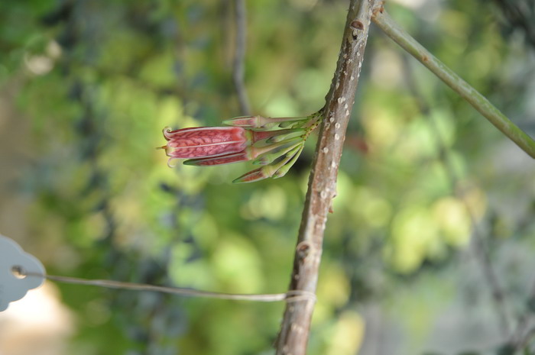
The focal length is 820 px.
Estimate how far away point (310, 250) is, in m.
0.239
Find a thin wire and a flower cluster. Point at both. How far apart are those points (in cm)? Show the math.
Thin wire: at (181, 290), depth: about 25.0 cm
Flower cluster: at (244, 144), depth: about 23.6 cm
Gap in the image plane: about 4.8 cm
Depth gap = 25.0 - 23.6 = 1.4 cm
Straight-line distance = sqrt(gap in the image plane^2 + depth gap^2) = sqrt(4.8^2 + 1.4^2) = 5.0 cm
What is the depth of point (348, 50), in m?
0.223
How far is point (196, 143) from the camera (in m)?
0.238
